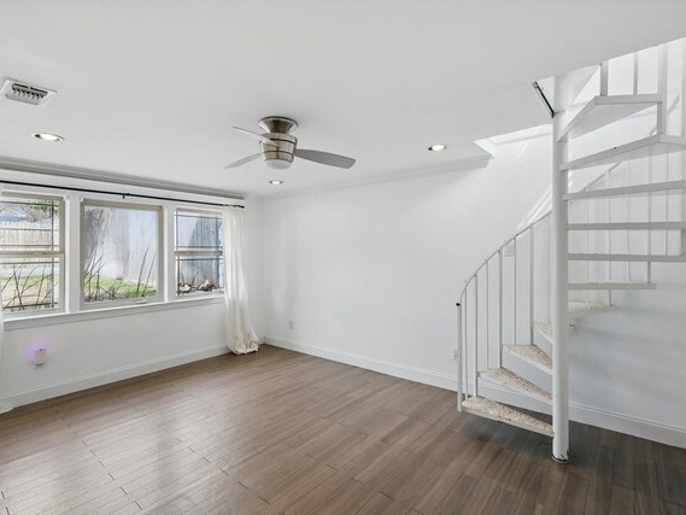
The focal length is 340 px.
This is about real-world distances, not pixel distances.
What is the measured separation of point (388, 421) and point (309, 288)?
8.04ft

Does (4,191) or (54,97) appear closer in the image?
(54,97)

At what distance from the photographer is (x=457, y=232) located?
11.9 ft

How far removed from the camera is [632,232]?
2692mm

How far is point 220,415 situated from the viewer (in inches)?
124

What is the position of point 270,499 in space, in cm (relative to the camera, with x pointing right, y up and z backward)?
(-44, -146, -206)

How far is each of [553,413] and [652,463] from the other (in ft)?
2.34

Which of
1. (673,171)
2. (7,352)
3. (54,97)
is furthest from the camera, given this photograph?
(7,352)

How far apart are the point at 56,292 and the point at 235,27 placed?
3878 mm

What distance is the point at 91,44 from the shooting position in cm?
149

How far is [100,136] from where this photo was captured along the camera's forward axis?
2.66 metres

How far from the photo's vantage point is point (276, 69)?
5.66 ft

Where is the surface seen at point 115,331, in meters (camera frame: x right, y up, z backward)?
(-2.71, -0.88, -4.06)

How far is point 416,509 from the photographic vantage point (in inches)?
77.8

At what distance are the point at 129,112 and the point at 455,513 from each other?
3.16 m

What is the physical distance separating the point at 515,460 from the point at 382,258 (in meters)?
2.42

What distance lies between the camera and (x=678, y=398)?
252cm

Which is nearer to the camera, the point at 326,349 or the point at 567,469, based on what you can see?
the point at 567,469

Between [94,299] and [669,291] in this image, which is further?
[94,299]

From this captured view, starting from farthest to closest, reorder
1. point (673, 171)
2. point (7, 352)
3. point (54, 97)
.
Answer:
point (7, 352) → point (673, 171) → point (54, 97)

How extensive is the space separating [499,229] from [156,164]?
11.6 feet

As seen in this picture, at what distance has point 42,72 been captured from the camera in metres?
1.73

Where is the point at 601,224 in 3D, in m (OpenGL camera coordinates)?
(1.67, 0.21, -2.20)
